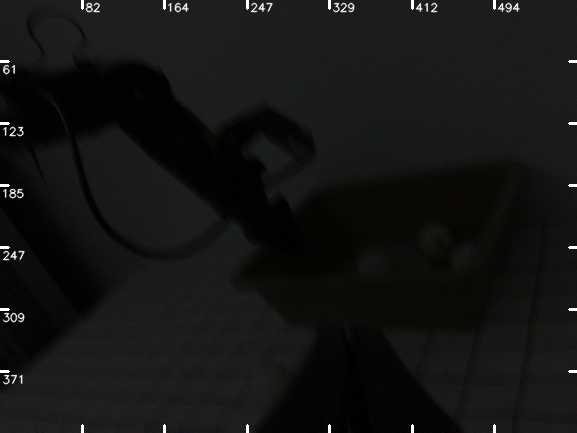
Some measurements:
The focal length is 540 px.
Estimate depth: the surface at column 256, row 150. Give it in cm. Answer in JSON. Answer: {"answer_cm": 80.2}
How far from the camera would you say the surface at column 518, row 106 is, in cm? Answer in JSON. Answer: {"answer_cm": 57.7}
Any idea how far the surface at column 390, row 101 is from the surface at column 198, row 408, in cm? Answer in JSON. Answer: {"answer_cm": 41.5}
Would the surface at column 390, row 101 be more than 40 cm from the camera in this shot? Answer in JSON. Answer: {"answer": true}
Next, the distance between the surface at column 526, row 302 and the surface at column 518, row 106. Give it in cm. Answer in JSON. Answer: {"answer_cm": 21.2}
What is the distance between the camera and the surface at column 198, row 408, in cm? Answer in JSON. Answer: {"answer_cm": 60.4}
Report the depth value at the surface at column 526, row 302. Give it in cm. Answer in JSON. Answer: {"answer_cm": 52.5}
